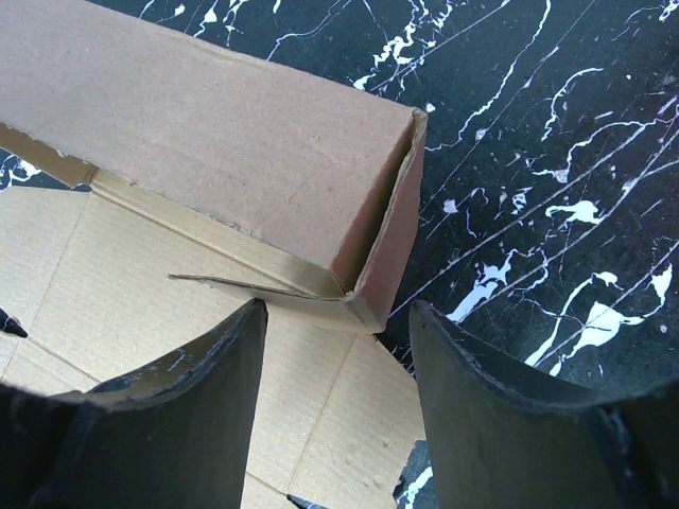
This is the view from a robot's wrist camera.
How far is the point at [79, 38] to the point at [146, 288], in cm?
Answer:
12.7
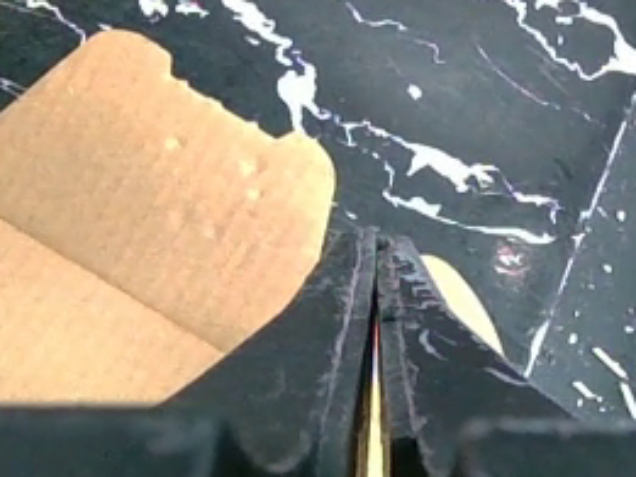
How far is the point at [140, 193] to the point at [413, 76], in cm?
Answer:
7.6
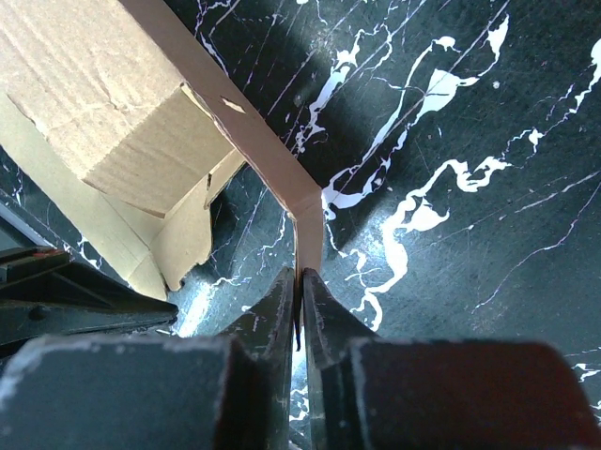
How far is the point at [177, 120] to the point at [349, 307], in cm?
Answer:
14.3
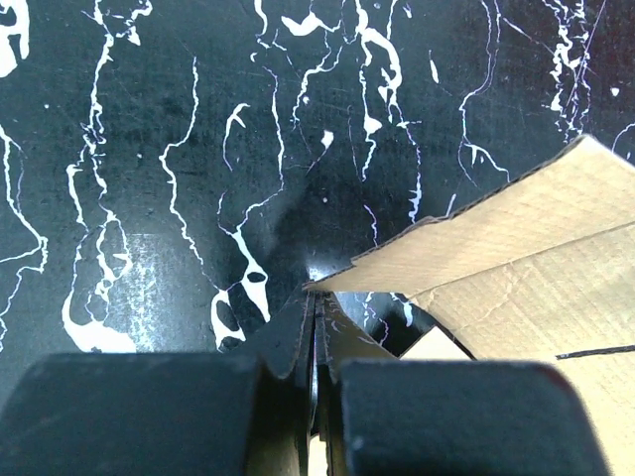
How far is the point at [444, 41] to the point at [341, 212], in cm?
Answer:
9.2
